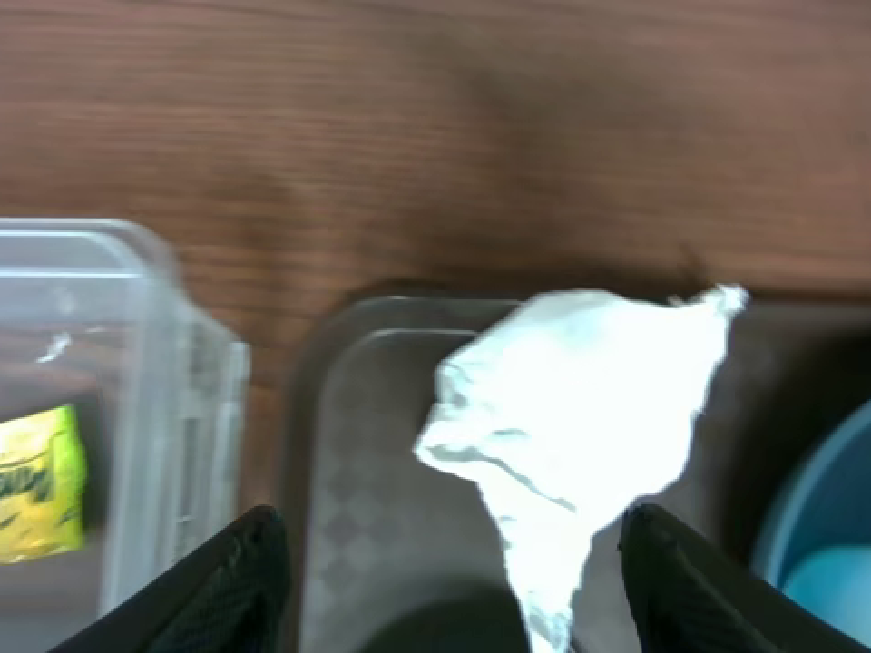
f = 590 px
(1) Are the gripper and the white tissue aligned to within 31 millimeters? Reply YES or NO.
Solution: NO
(2) How far forward, along the gripper's axis, is the white tissue from the tips of the jaws? Answer in a sentence.
Solution: The white tissue is 115 millimeters ahead.
